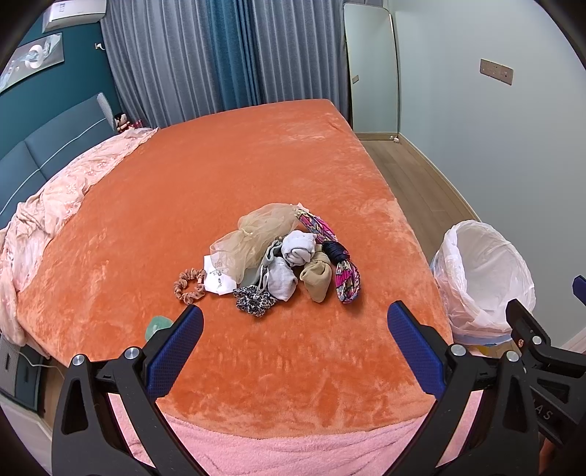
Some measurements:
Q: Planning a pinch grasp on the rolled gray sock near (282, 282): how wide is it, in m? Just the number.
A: 0.053
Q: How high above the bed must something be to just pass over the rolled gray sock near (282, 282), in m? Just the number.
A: 0.050
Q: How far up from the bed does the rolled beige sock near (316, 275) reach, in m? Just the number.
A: 0.055
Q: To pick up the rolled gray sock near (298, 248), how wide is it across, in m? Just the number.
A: 0.053
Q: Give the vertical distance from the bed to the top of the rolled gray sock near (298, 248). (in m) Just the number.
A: 0.067
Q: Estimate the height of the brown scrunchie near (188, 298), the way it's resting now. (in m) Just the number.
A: 0.016
